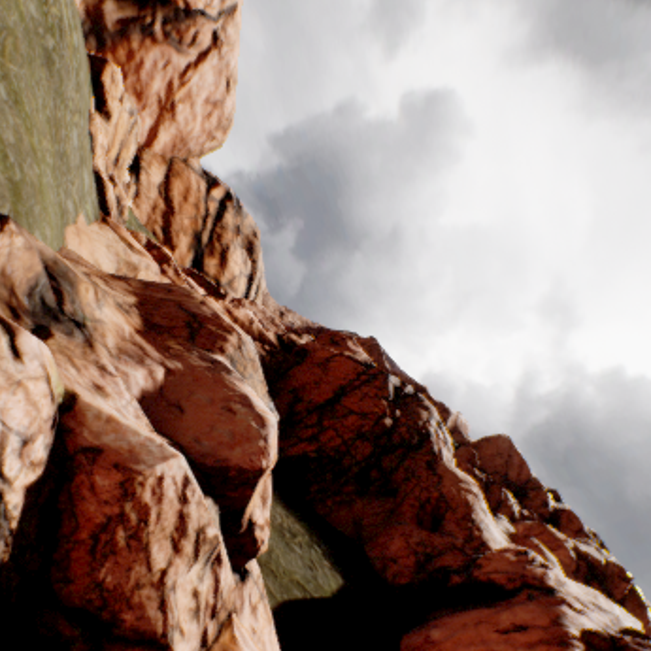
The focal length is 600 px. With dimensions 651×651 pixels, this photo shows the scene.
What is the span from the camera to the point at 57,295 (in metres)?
14.8

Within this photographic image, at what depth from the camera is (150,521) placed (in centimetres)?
1130

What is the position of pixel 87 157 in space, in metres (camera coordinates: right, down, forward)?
(-11.56, -8.02, 28.70)

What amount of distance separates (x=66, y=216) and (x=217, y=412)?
40.7ft

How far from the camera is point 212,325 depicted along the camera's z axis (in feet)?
65.1

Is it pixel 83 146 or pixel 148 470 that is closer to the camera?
pixel 148 470

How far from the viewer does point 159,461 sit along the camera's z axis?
11.9m

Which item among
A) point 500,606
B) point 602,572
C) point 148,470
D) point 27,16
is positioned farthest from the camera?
point 602,572

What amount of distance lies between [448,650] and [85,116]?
28.6 m

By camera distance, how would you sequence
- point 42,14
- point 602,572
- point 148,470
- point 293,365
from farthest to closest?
point 602,572
point 293,365
point 42,14
point 148,470

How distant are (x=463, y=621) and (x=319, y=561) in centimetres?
662

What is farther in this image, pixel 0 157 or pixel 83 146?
pixel 83 146

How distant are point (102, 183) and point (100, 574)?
26.3 meters

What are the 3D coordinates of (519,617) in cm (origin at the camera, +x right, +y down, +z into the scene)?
(782, 1205, 2493)

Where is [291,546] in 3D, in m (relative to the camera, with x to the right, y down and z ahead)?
(-1.62, 10.17, 26.84)

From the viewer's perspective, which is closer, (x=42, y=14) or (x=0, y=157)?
(x=0, y=157)

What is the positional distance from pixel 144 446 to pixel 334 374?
30.1 meters

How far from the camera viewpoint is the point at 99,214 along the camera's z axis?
32655mm

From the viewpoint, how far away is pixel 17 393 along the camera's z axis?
1012 cm

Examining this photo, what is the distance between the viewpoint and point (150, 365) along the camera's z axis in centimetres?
1584

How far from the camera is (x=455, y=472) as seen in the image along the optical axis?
39596mm

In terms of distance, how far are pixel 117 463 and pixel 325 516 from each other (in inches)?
948

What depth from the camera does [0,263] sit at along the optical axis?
12962 millimetres
